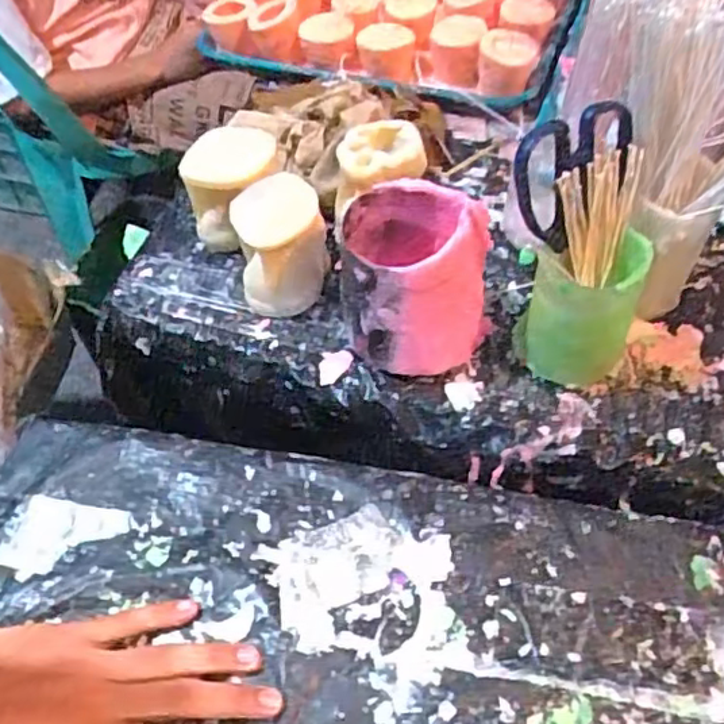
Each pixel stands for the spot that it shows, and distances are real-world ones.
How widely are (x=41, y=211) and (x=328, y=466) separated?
125.8 centimetres

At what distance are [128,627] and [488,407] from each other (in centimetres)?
26.8

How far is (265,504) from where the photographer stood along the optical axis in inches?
19.03

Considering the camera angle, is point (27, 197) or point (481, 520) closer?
point (481, 520)

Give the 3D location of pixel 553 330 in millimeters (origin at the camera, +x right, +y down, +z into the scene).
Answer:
(121, -20, 481)

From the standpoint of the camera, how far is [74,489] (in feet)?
1.625

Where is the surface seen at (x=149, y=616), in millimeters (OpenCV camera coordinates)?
(-123, 147, 438)

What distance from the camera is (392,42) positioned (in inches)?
28.22

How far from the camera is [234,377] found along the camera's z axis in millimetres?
571

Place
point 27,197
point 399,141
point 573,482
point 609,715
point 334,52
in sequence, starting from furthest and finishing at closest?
point 27,197, point 334,52, point 399,141, point 573,482, point 609,715

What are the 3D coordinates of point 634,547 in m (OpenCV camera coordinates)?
(0.167, 0.114, 0.464)

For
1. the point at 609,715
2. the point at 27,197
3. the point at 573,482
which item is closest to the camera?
the point at 609,715

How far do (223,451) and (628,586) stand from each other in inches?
10.51

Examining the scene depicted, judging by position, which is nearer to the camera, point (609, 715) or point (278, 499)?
point (609, 715)

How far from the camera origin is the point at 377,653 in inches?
17.05

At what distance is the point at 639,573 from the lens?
17.87 inches

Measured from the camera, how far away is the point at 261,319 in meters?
0.567

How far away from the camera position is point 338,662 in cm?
43.1

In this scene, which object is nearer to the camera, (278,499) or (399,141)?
(278,499)

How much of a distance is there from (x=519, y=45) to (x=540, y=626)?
52.1 cm

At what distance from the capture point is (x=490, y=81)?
0.689 meters

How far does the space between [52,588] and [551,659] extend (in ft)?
0.972

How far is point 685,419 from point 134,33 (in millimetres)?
973
